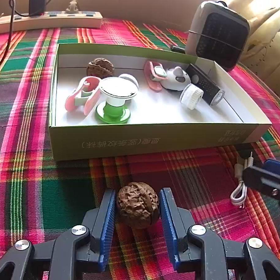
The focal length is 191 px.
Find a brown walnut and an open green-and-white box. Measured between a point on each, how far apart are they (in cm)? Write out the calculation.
Brown walnut: pixel (138, 204), depth ≈ 10.5 cm
Open green-and-white box: pixel (156, 137), depth ≈ 14.3 cm
Difference across the image ≈ 4.2 cm
Depth difference = 14.3 − 10.5 = 3.8 cm
Total distance = √(difference across the image² + depth difference²) = √(4.2² + 3.8²) = 5.7 cm
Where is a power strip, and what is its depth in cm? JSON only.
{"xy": [47, 21], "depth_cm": 30.9}
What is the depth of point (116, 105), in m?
0.161
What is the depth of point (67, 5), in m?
0.428
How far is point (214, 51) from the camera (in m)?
0.309
